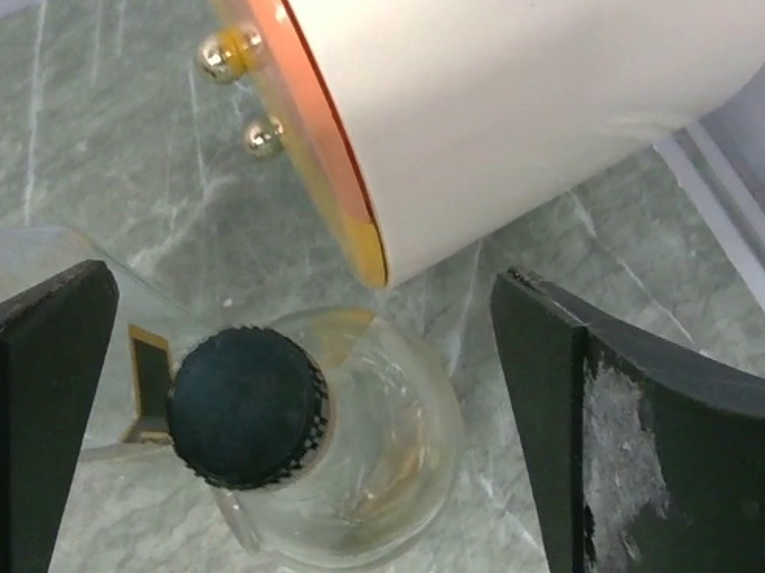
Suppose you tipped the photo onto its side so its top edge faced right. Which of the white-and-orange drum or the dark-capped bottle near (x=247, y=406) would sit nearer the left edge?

the dark-capped bottle

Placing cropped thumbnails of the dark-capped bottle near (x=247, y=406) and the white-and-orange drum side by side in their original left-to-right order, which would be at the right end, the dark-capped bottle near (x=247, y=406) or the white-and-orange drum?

the white-and-orange drum

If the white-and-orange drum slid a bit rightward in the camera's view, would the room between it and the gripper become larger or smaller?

larger

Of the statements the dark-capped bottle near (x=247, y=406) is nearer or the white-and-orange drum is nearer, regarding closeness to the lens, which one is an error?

the white-and-orange drum is nearer

